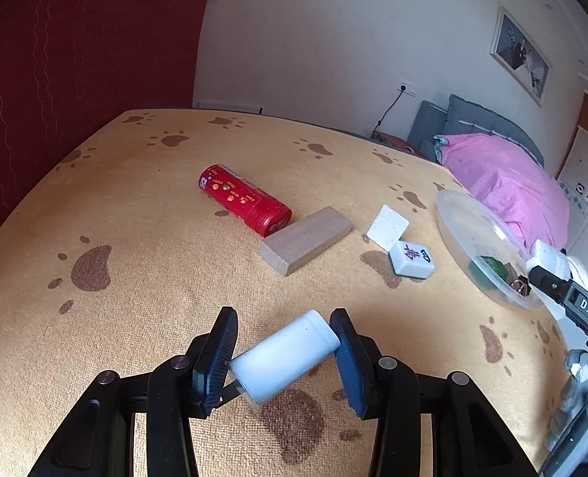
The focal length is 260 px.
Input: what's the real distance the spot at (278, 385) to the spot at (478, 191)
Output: About 147.9 centimeters
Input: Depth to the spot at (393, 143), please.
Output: About 141.7 centimeters
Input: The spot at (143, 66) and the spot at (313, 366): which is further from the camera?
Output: The spot at (143, 66)
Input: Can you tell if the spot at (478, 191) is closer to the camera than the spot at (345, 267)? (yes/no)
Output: No
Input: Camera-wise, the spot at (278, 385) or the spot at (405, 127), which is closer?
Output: The spot at (278, 385)
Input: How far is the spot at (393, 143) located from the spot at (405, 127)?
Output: About 37.5 centimeters
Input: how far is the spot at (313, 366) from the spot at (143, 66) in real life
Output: About 73.0 centimeters
